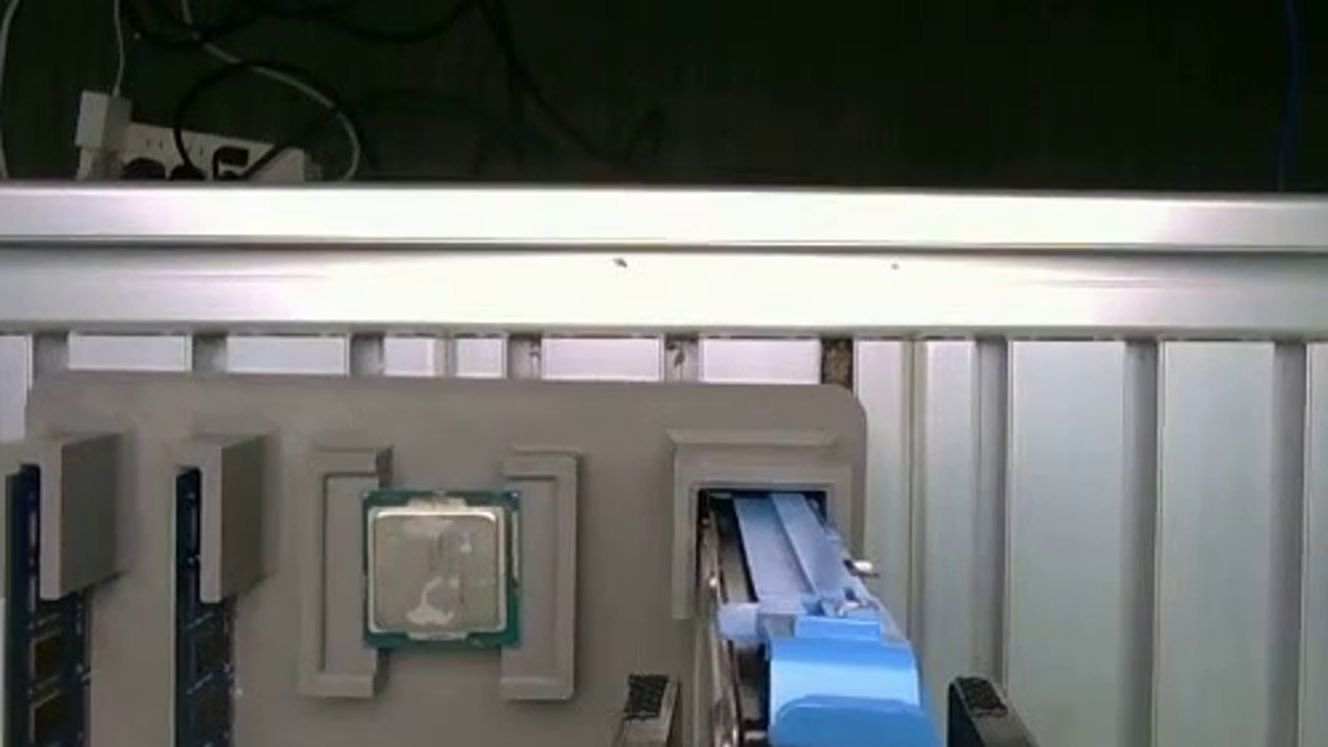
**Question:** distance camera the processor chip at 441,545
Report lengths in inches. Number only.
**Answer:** 9.7

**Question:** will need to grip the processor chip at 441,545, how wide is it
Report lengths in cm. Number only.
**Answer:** 3.5

